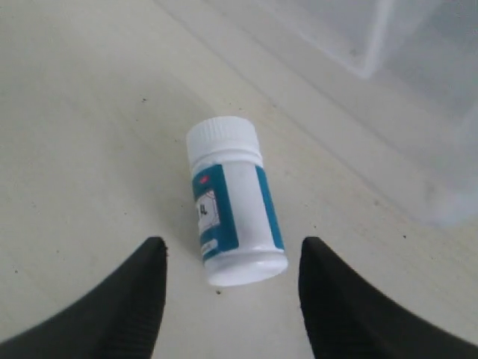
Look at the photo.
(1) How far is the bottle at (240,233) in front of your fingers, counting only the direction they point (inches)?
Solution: 1.1
